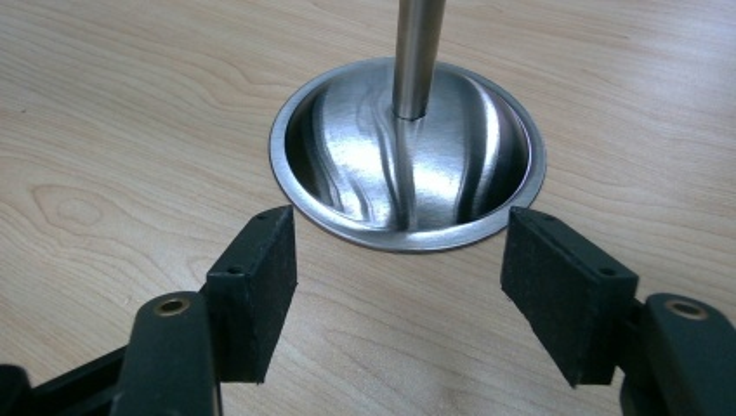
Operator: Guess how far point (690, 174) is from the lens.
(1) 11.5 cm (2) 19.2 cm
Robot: (2)
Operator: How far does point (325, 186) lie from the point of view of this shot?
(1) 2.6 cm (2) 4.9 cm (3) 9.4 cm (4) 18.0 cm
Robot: (4)
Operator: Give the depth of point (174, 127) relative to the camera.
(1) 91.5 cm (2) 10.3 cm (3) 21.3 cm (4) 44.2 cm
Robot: (3)
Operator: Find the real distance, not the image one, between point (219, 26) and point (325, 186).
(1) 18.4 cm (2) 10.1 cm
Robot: (1)
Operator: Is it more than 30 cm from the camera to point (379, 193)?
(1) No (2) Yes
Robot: (1)
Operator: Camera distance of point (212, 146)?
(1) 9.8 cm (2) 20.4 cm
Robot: (2)
